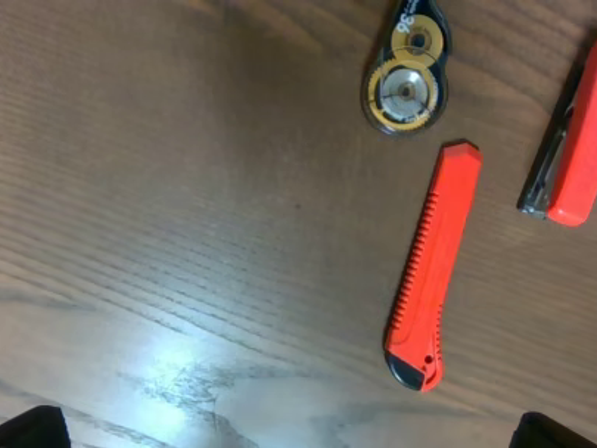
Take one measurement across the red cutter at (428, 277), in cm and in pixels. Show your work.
Real span: about 14.5 cm
Edge pixels: (408, 387), (453, 144)
Apparent span = sqrt((453 - 408)^2 + (387 - 144)^2) = 247 px
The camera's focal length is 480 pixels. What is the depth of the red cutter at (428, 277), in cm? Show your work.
Depth = focal length * real span / apparent span = 480 * 14.5 / 247 = 28.2 cm
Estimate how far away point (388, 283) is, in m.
0.29
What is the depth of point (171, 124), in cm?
27.1
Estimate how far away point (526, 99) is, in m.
0.28
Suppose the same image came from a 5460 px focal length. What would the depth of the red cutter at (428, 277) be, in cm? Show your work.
Depth = focal length * real span / apparent span = 5460 * 14.5 / 247 = 320.5 cm
